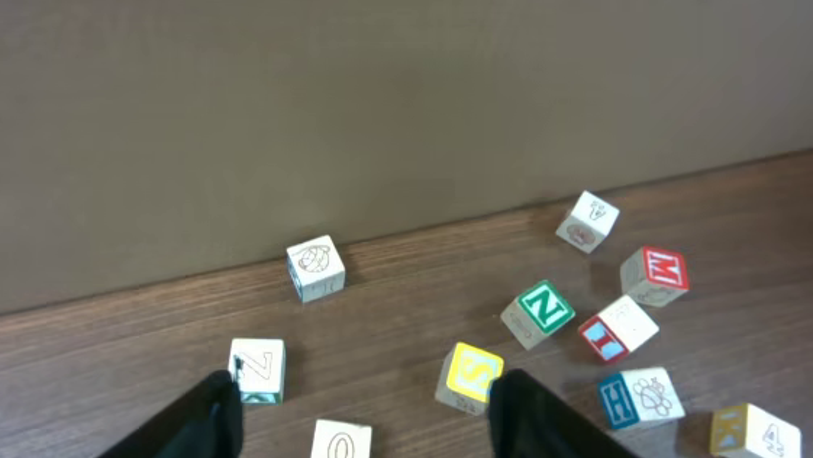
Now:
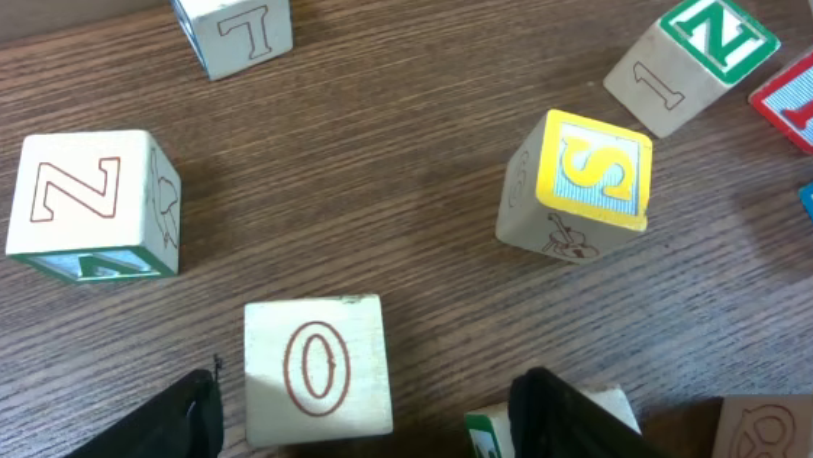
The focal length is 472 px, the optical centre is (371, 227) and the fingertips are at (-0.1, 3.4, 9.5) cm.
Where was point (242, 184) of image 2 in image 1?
[314, 360]
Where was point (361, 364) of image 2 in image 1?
[359, 454]
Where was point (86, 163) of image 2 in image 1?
[258, 353]
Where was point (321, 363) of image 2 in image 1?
[343, 450]
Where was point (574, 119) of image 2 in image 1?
[468, 347]
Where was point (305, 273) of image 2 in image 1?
[341, 408]
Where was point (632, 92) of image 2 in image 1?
[512, 325]
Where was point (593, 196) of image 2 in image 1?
[474, 386]
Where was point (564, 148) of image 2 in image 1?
[462, 362]
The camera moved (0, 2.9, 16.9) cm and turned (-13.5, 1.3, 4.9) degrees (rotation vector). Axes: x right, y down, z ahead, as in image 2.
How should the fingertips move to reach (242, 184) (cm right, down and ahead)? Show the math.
In image 1: (314, 360)
Lens distortion: small
Without the rotation = (314, 360) rotated by (13.5, -1.3, -4.9) degrees = (312, 250)
Shift in x = 312 - 242 = 70 px
Pixels from centre = 312 - 371 = -59 px
Depth = (focal length · move right - pixels from centre · move ahead) / shift = (472 · 0 - (-59) · 16.9) / 70 = (0 - (-997.1)) / 70 = 997.1 / 70 = 14.2 cm
Right of the camera = (x - centre x) · depth / focal length = (242 - 371) · 14.2 / 472 = -3.9 cm
Down from the camera = (y - centre y) · depth / focal length = (184 - 227) · 14.2 / 472 = -1.3 cm
Offset = (right, down, depth) - fingertips = (-3.9, -1.3, 14.2) - (-0.1, 3.4, 9.5) = (-3.8, -4.7, 4.7) cm
Would closing now pinch that exact spot? no
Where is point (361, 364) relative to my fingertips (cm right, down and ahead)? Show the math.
In image 1: (359, 454)
Lens distortion: small, but the shift is too small to rely on once the turn is undone
Estimated depth ≈ 10.4 cm
Right of the camera = (x - centre x) · depth / focal length = (361 - 371) · 10.4 / 472 = -0.2 cm
Down from the camera = (y - centre y) · depth / focal length = (364 - 227) · 10.4 / 472 = 3.0 cm
Offset = (right, down, depth) - fingertips = (-0.2, 3.0, 10.4) - (-0.1, 3.4, 9.5) = (-0.1, -0.4, 0.9) cm
Would closing now pinch that exact spot? maybe
